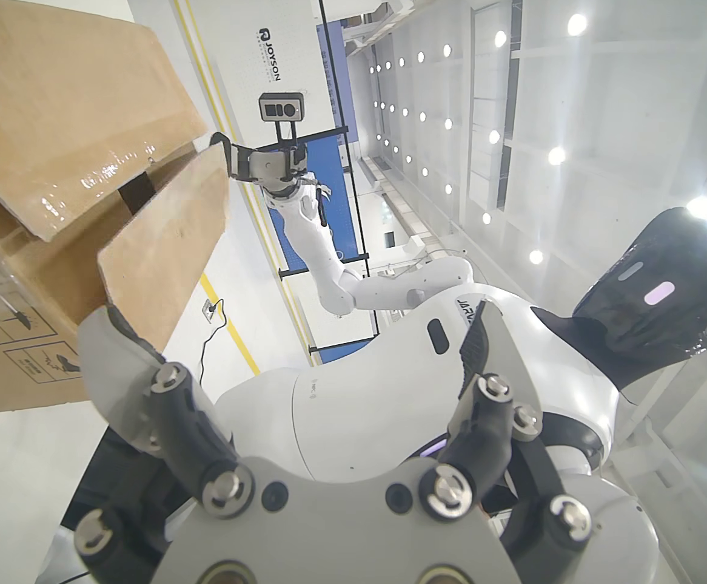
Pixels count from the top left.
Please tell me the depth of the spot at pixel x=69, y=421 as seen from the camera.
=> Approx. 28.0 centimeters.
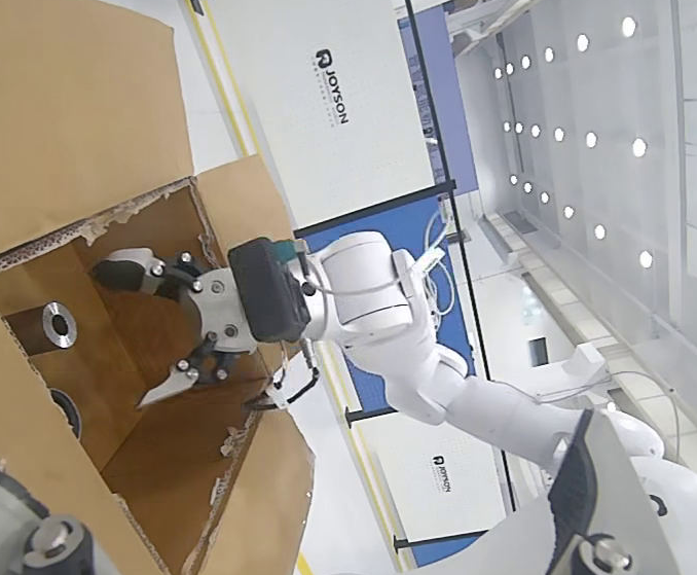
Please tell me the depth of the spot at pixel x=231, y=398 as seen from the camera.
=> Approx. 54.0 centimeters.
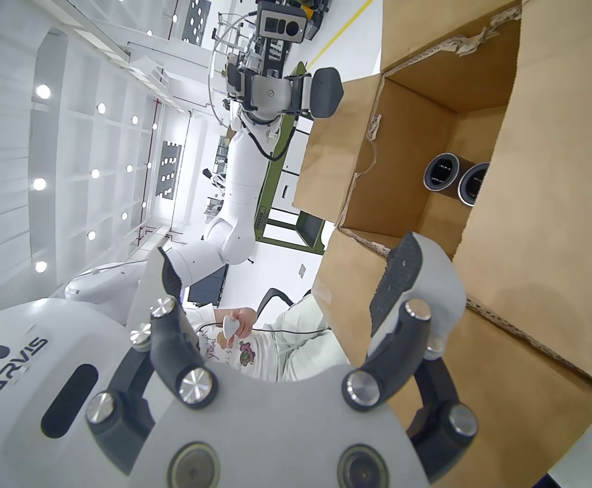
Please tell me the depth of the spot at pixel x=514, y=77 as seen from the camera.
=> Approx. 21.0 centimeters.
